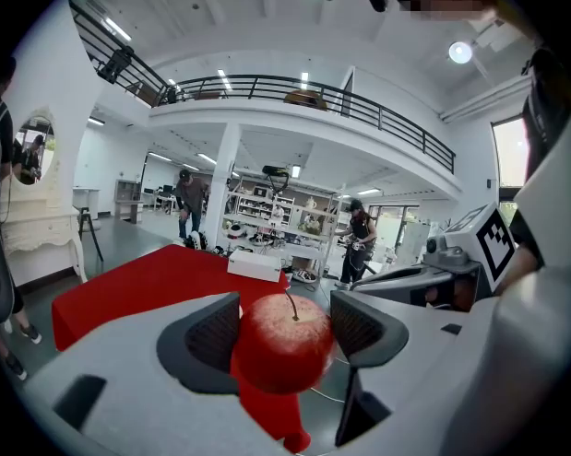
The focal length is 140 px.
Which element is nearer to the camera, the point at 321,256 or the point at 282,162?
the point at 321,256

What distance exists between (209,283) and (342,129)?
2693mm

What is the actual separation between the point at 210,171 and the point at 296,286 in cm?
710.0

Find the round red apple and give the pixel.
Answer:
(283, 351)

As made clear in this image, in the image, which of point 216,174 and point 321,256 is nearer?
point 216,174

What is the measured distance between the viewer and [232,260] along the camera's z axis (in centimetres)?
61.1

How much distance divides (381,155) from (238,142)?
258.4 cm

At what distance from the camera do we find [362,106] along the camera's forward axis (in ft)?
6.658

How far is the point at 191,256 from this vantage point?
0.662 metres

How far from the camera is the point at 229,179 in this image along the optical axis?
219.9 cm

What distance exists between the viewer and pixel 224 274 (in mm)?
602

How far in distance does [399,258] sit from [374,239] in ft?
9.611

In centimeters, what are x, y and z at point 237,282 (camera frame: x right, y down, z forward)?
(-20.9, 23.9, 57.0)

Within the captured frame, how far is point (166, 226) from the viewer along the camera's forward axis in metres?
3.495

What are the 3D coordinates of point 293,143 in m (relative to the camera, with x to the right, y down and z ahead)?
(0.192, -1.964, 2.906)

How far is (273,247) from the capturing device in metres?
2.447

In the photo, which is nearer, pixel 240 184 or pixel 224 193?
pixel 224 193

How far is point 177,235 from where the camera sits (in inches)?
123.61
